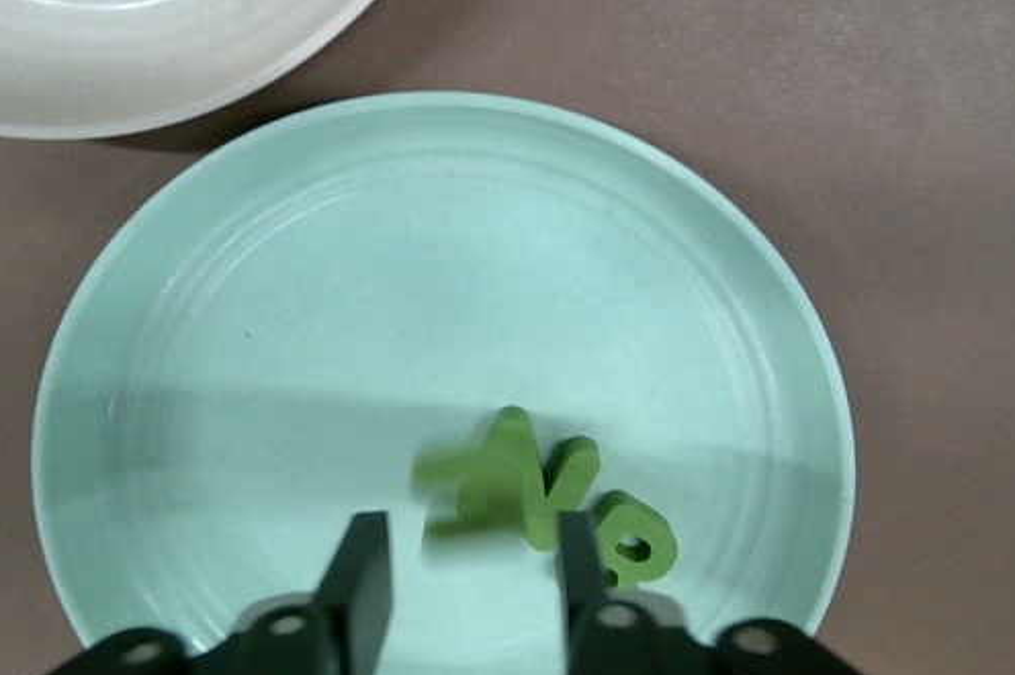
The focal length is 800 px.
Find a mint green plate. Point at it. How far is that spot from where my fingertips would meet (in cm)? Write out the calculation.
Where the fingertips would meet: pixel (471, 551), depth ≈ 16.4 cm
Mint green plate: pixel (381, 271), depth ≈ 20.3 cm
Ahead = object depth - fingertip depth = 20.3 - 16.4 = 3.9 cm
Right of the fingertips ≈ -2.6 cm
Down from the fingertips ≈ -5.8 cm
Total distance = √(ahead² + right² + down²) = √(3.9² + (-2.6)² + (-5.8)²) = 7.5 cm
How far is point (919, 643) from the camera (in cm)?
23.6
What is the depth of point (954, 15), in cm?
19.7
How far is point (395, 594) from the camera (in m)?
0.224
